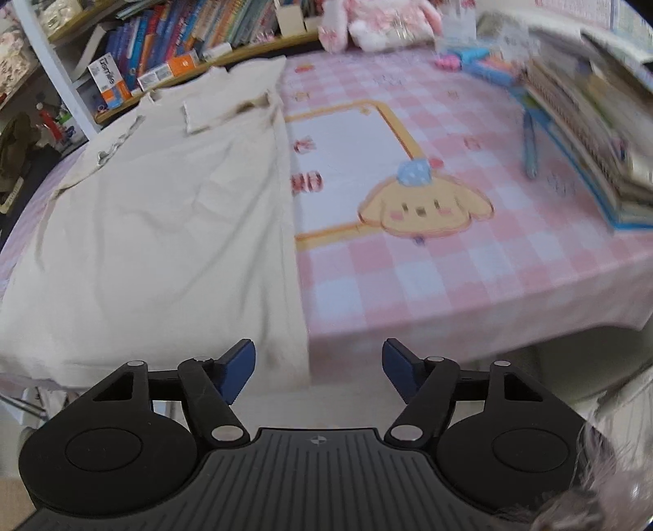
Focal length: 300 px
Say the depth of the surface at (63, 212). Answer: About 36.9 centimeters from the camera.
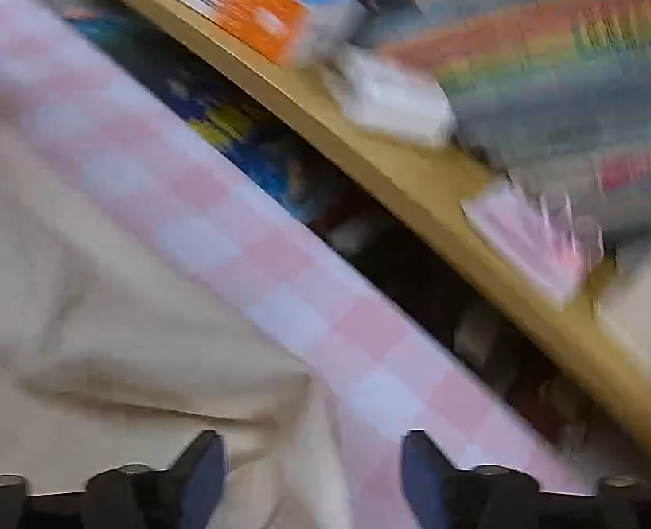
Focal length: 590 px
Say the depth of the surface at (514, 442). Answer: About 23.2 centimeters from the camera.
